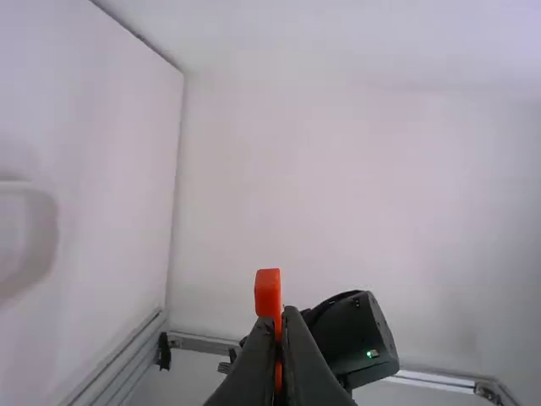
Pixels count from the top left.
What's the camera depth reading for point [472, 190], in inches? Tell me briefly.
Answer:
Somewhere near 35.9 inches.
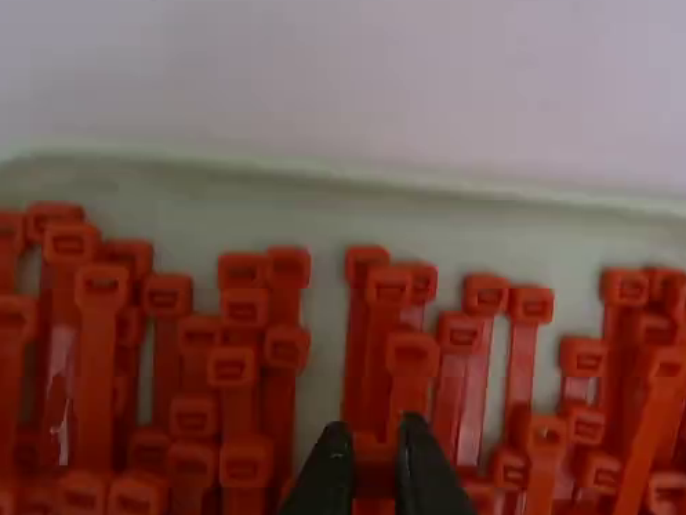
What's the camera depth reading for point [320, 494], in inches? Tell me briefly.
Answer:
Somewhere near 2.6 inches.
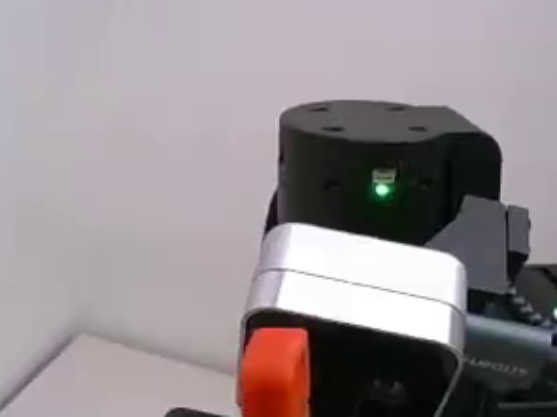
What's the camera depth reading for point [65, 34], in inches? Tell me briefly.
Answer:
Somewhere near 34.0 inches.
